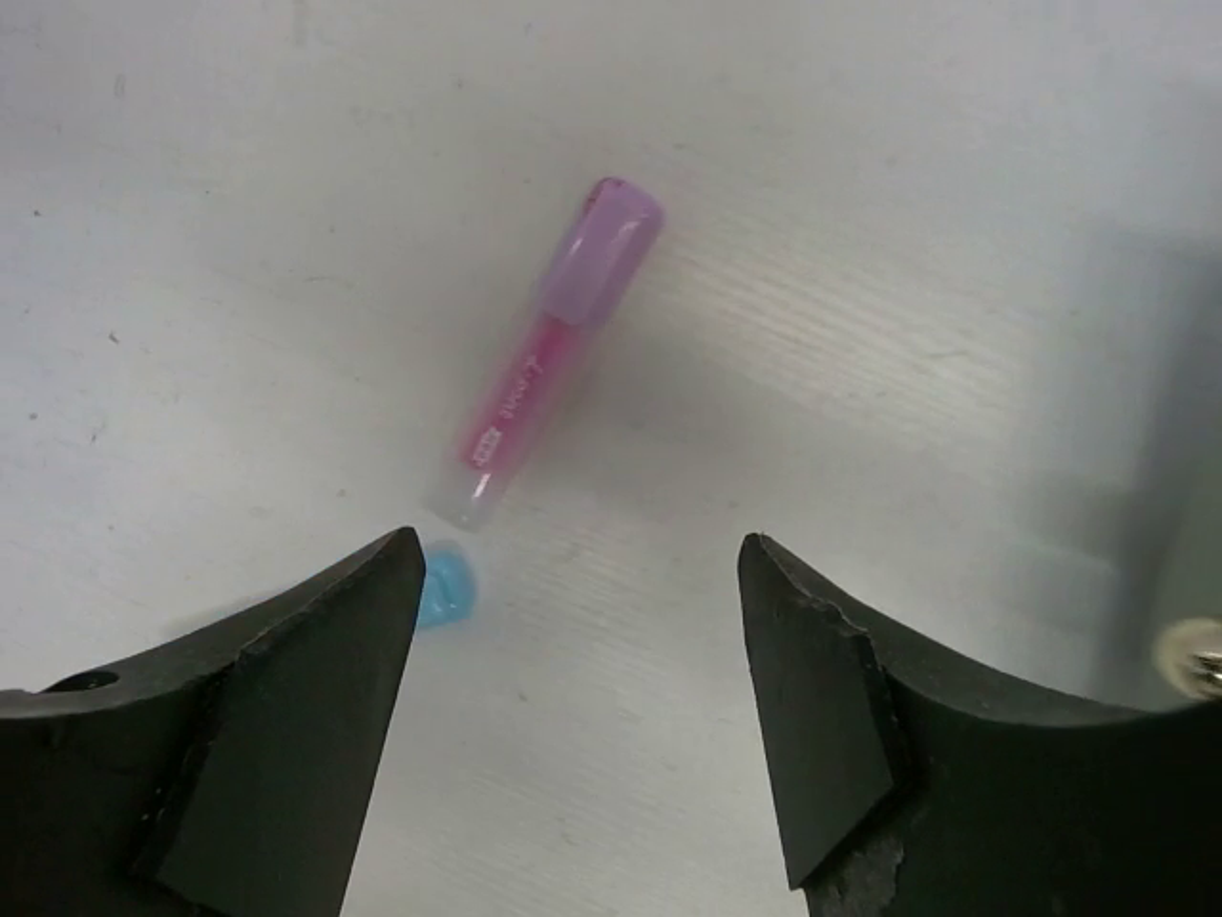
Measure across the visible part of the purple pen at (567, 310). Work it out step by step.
True span ≈ 12.1 cm
Edges: (449, 517), (637, 189)
Apparent span = √((637 - 449)² + (517 - 189)²) = 378 px
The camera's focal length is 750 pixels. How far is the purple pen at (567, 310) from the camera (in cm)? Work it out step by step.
Depth = focal length × true span / apparent span = 750 × 12.1 / 378 = 24.0 cm
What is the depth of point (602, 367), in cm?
23.9
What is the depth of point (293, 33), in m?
0.230
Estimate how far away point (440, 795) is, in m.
0.269
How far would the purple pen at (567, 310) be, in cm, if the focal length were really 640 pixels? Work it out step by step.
Depth = focal length × true span / apparent span = 640 × 12.1 / 378 = 20.5 cm
